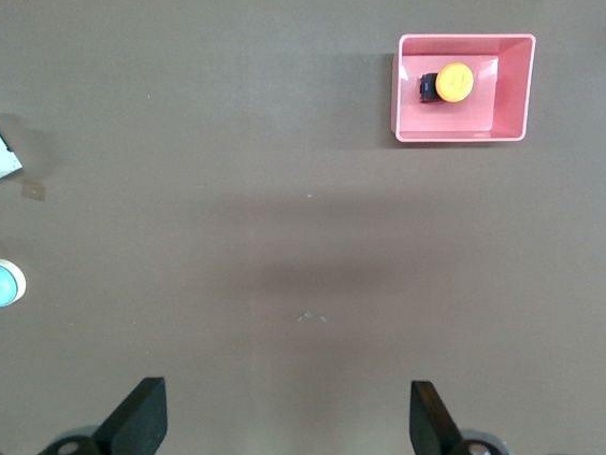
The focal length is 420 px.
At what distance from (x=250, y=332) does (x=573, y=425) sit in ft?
1.712

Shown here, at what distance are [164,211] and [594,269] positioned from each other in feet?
1.947

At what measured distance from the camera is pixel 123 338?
0.594 metres

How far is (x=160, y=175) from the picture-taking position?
0.539m

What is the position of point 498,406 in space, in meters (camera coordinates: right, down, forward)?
(0.298, 0.273, 0.612)

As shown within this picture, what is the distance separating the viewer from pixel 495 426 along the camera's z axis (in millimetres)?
620

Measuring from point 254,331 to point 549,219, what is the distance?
0.433 meters

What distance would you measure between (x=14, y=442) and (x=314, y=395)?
18.24 inches

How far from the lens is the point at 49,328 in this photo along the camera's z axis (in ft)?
1.943

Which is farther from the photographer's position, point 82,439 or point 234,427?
point 234,427

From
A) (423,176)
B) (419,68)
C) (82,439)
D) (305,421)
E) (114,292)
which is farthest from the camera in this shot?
(305,421)

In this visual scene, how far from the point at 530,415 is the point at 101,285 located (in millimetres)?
662

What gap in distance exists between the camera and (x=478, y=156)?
0.527 m

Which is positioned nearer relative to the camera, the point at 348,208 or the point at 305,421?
the point at 348,208

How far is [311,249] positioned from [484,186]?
0.793 feet

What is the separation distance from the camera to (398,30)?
49.6cm

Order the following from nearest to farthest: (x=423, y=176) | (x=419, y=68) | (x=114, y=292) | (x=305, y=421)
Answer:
(x=419, y=68), (x=423, y=176), (x=114, y=292), (x=305, y=421)

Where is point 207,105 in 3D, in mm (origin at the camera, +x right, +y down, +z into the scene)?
(-116, -149, 519)

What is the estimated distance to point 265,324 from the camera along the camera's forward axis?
585 millimetres

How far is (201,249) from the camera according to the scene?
56.1 centimetres

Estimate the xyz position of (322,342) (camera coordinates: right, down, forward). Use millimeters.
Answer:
(29, 165, 590)

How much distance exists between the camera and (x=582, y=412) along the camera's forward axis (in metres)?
0.613

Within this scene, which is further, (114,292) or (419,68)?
(114,292)
